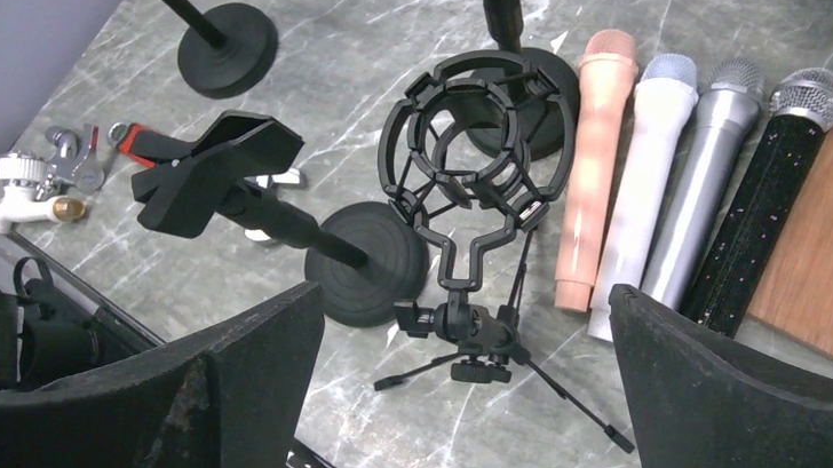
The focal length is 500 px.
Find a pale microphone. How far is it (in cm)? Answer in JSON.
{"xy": [667, 97], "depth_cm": 38.6}
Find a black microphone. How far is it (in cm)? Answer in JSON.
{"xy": [808, 100], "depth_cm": 36.2}
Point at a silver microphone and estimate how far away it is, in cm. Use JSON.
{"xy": [728, 109], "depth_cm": 37.7}
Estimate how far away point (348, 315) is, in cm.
41.2
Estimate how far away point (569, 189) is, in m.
0.40
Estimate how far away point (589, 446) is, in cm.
36.7
